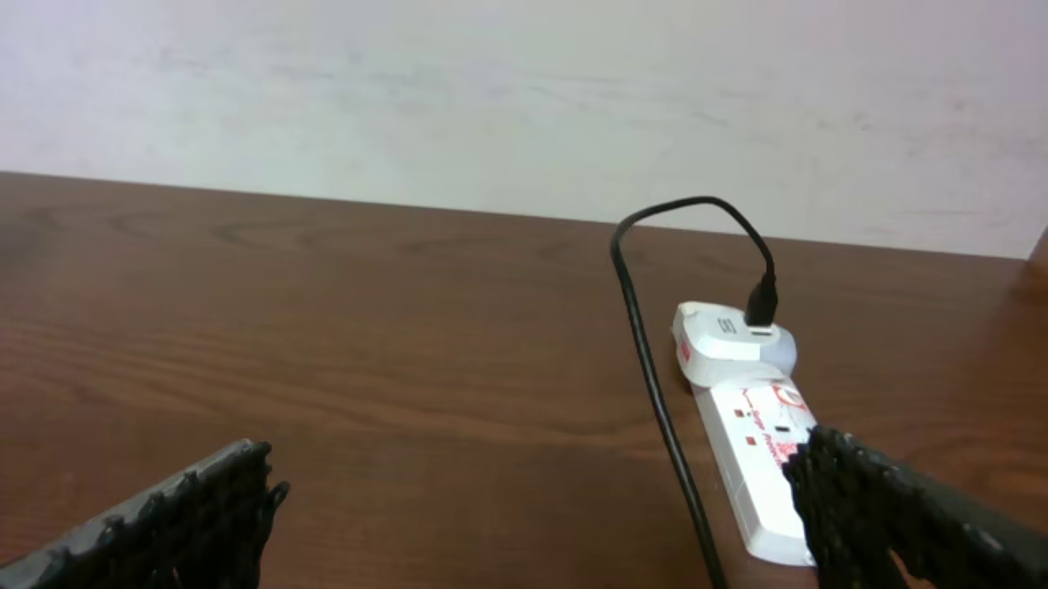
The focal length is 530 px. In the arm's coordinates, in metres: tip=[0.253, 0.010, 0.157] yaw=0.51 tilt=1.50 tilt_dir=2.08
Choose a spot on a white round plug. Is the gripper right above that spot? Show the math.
White round plug: pixel (732, 337)
Spot straight below the gripper: below the image
Gap right in the image ≈ 0.137 m
Gap up in the image ≈ 0.213 m
Image right, in the arm's axes = (cos(yaw), sin(yaw)) = (cos(0.51), sin(0.51)) = (0.873, 0.488)
Image up, in the arm's axes = (-sin(yaw), cos(yaw)) = (-0.488, 0.873)
Move = gap right × image right + gap up × image up = 0.137 × (0.873, 0.488) + 0.213 × (-0.488, 0.873) = (0.016, 0.253) m
Target = tip + move = (0.253, 0.010) + (0.016, 0.253) = (0.269, 0.263) m
Distance to move = √(0.016² + 0.253²) = 0.254 m
Lined up (within 0.02 m)? 0.254 ≥ 0.02, so no
